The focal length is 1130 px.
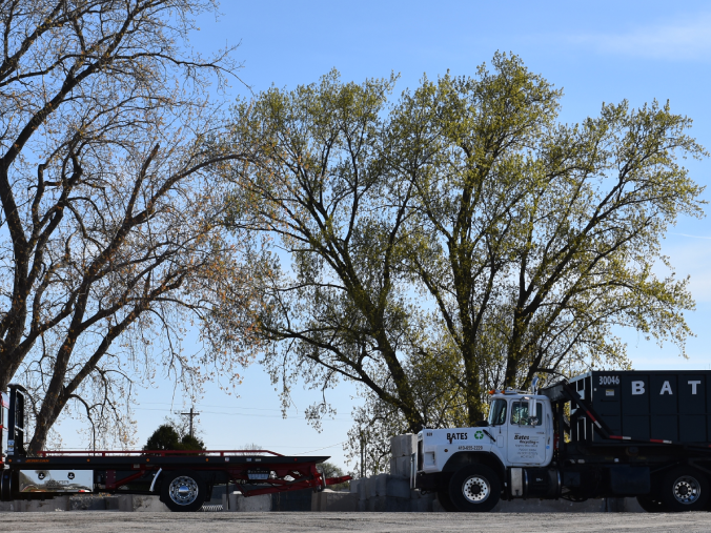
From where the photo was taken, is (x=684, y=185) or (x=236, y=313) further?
(x=684, y=185)

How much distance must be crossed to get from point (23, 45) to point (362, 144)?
12.8 meters

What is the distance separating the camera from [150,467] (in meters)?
24.7

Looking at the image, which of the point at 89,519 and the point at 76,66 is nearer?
the point at 89,519

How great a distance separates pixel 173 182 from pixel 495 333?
12.2 metres

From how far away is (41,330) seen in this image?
1111 inches

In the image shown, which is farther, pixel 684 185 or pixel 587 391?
pixel 684 185

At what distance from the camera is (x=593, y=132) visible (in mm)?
38754

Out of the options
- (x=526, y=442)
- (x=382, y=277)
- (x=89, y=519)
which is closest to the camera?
(x=89, y=519)

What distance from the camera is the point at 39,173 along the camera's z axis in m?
29.1

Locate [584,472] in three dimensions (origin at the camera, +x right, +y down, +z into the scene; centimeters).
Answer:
(513, 462, 2530)

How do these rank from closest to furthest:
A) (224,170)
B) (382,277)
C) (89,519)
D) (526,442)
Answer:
(89,519) → (526,442) → (224,170) → (382,277)

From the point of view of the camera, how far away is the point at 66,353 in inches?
1125

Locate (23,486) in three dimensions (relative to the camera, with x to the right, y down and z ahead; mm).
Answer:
(-7150, 4736, 24630)

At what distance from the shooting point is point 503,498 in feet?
83.1

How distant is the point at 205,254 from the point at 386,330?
9.96 meters

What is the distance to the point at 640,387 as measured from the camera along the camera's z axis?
24963 mm

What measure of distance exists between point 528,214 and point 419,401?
23.1 ft

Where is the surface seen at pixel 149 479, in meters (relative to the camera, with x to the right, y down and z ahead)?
(-4.46, 4.63, 24.72)

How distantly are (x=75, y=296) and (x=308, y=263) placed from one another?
11.2 meters

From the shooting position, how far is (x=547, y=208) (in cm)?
3782

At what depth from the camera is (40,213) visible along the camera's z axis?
2937 centimetres

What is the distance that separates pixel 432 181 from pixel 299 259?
17.0ft
